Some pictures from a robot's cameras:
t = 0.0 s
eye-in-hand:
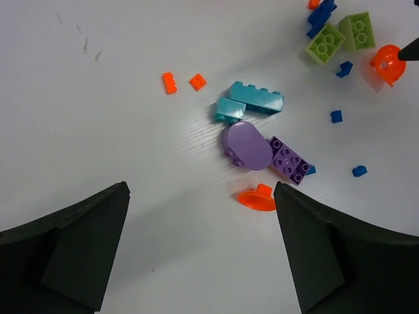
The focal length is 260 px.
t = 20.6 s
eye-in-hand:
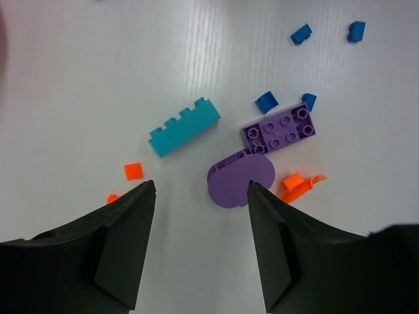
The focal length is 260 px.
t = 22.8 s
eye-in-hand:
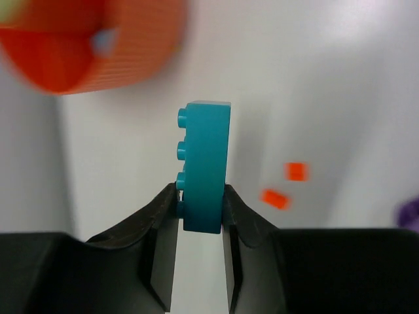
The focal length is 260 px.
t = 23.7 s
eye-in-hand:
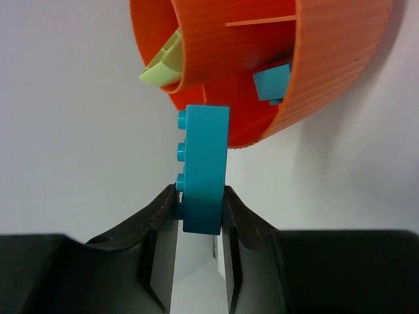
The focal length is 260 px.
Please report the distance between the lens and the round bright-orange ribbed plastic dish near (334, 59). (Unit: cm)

11.4

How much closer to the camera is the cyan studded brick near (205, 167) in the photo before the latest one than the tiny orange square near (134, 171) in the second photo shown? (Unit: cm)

13.0

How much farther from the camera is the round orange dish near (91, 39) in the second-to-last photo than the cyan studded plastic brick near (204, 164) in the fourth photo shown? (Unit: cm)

7.9

